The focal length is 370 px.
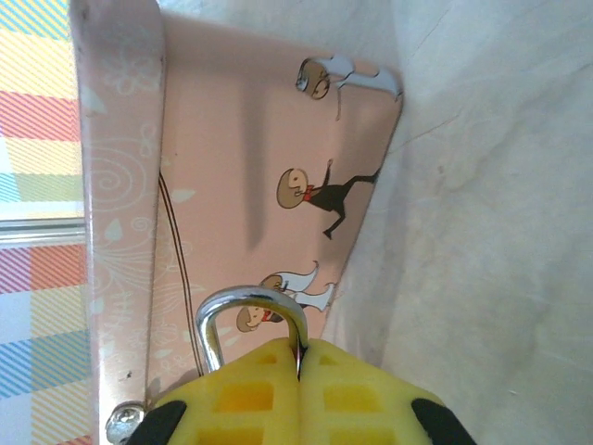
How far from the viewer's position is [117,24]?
6.7 cm

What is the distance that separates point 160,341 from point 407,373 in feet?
0.254

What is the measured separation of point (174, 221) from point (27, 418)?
700 millimetres

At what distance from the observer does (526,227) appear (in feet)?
0.271

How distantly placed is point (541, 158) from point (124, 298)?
10.5cm

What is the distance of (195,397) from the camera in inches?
2.56

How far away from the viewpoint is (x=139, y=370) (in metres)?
0.109

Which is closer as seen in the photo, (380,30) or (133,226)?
(133,226)

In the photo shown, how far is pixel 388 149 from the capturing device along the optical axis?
11.7 centimetres

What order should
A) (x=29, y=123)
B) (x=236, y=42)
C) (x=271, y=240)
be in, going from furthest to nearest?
(x=29, y=123)
(x=271, y=240)
(x=236, y=42)

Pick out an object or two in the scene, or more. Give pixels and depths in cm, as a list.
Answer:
- tiny padlock (208, 336): 8.5 cm
- pink rectangular metal tin (242, 139): 8.9 cm

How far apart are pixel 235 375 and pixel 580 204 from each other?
0.078 m

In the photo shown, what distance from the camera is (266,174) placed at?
9.7 cm

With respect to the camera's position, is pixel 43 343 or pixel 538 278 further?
pixel 43 343

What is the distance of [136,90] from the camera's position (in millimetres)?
71

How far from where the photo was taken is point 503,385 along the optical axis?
8.9cm

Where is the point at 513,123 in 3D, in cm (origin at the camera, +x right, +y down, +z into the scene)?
(5.1, -2.3, 8.4)

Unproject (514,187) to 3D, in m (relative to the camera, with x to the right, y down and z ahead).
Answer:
(0.052, -0.008, 0.084)
